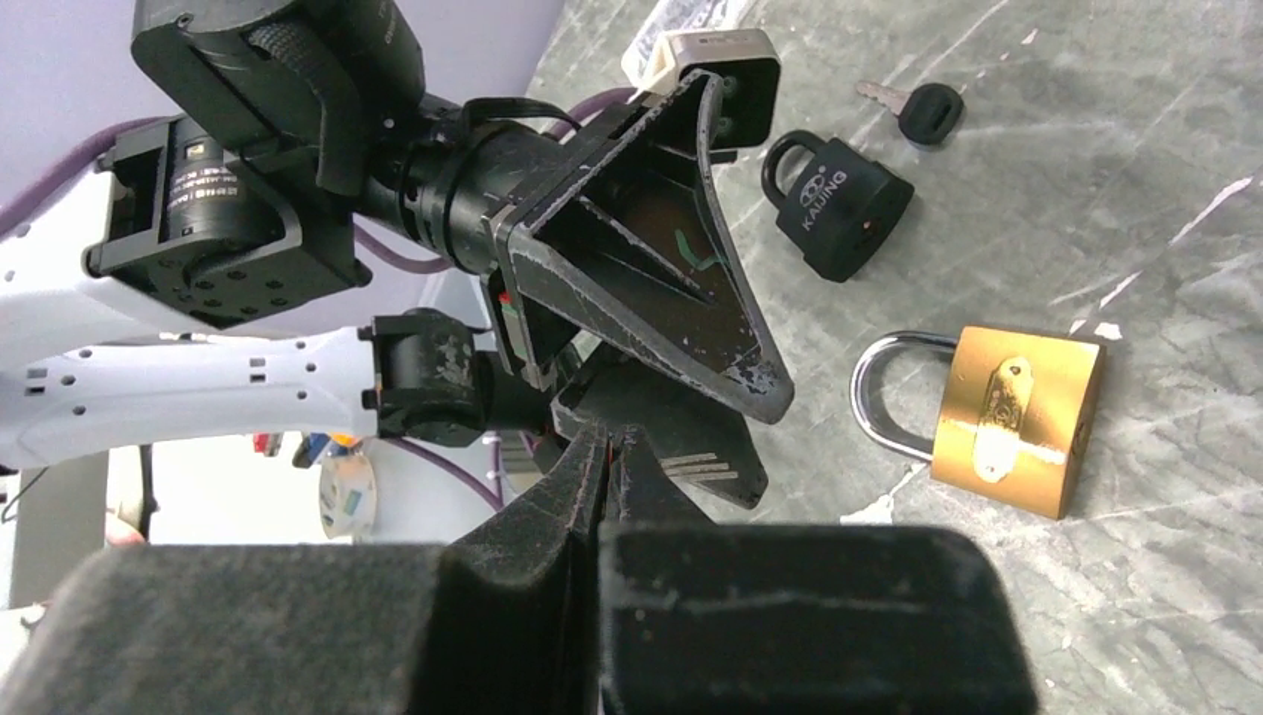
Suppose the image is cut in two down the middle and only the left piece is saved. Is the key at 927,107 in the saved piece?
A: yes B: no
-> B
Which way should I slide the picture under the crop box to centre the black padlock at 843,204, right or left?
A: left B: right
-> A
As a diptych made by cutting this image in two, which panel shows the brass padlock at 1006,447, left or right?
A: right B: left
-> A
